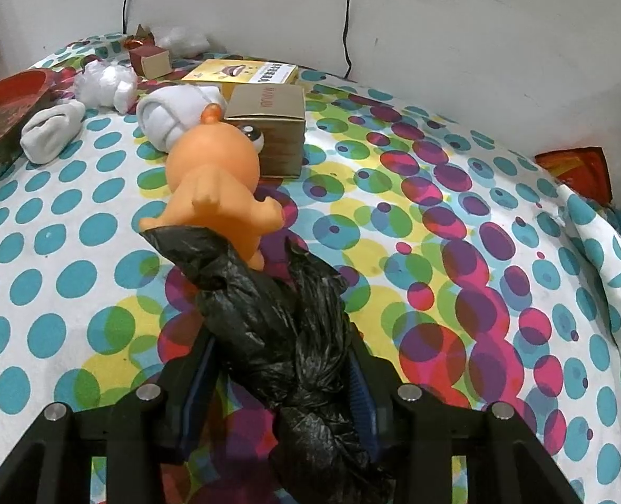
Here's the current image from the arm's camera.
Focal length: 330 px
The crumpled black plastic bag at pixel <284, 344> sits 10 cm from the camera.
In this image, the white wad at pixel <107, 84> is behind the brown carton at pixel <278, 129> by roughly 5 cm.
The range from the camera to the yellow box at pixel <242, 73> is 22 cm.
As for the dotted tablecloth at pixel <20, 302> and the small red box at pixel <149, 58>, the farther away is the small red box.
